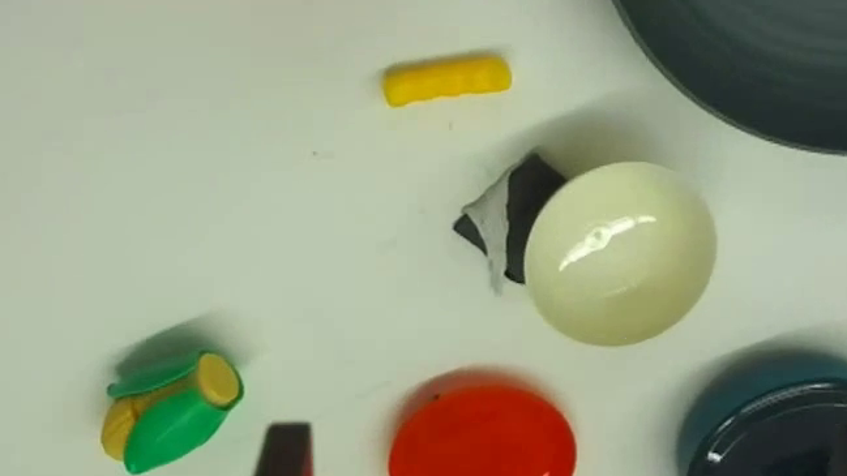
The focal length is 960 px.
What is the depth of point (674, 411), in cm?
49.8
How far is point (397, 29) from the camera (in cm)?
39.8
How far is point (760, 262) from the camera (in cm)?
45.5
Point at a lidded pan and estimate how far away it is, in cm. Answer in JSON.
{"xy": [779, 459], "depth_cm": 47.2}
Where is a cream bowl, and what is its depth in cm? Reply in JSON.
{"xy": [619, 254], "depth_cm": 42.0}
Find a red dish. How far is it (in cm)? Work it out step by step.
Location: (482, 454)
Edge pixels: (389, 459), (574, 459)
Apparent size = 574 - 389 = 185 px
Actual size: about 9.7 cm
Depth = focal length * actual size / apparent size = 960 * 9.7 / 185 = 50.3 cm
